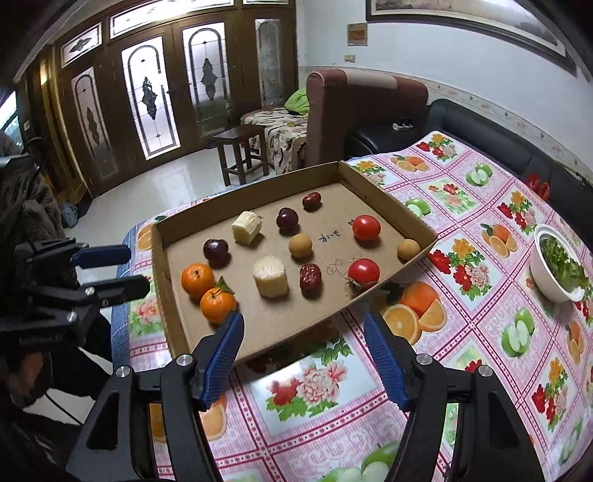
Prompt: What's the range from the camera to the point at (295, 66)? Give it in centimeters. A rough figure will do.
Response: about 240 cm

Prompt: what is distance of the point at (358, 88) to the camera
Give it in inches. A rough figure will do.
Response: about 42 in

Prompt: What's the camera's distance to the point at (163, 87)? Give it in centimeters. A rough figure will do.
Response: about 177 cm

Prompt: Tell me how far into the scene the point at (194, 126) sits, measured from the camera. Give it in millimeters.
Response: about 2370 mm

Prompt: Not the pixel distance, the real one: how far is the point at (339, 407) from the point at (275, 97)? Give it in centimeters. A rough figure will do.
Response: about 347 cm

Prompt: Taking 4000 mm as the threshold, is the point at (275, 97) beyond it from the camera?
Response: no

